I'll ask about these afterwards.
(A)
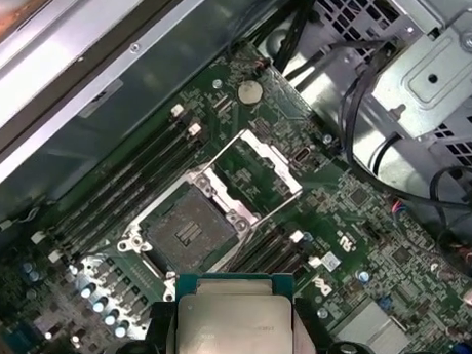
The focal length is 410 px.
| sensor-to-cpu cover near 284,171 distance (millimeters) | 334 |
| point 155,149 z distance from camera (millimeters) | 327 |
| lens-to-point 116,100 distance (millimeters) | 241 |
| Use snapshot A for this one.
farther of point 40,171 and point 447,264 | point 447,264 |
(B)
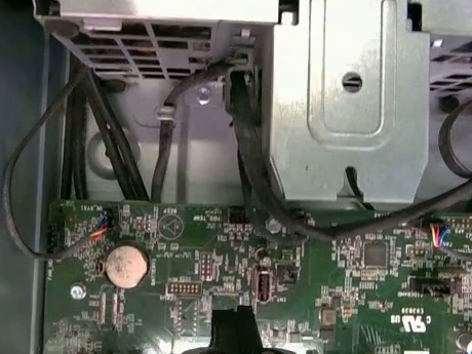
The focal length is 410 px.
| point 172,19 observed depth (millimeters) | 122 |
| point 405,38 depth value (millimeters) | 124 |
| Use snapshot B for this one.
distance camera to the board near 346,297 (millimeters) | 208 |
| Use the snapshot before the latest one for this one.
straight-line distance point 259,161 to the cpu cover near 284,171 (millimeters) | 22 |
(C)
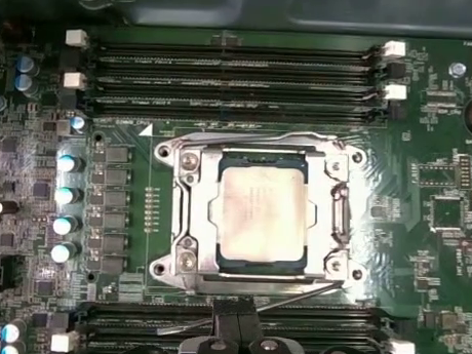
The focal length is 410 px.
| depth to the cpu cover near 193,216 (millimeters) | 189 |
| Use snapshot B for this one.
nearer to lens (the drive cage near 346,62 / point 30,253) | drive cage near 346,62 |
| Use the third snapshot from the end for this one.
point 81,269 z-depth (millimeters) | 324 |
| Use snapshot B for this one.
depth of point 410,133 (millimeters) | 124 |
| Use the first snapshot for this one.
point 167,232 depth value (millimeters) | 327 |
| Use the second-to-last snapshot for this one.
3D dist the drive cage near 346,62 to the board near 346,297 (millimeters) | 129 |
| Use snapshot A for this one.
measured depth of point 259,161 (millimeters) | 334 |
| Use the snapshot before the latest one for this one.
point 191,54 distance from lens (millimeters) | 160 |
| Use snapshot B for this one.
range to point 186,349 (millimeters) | 201 |
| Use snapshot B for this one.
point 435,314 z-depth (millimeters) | 212 |
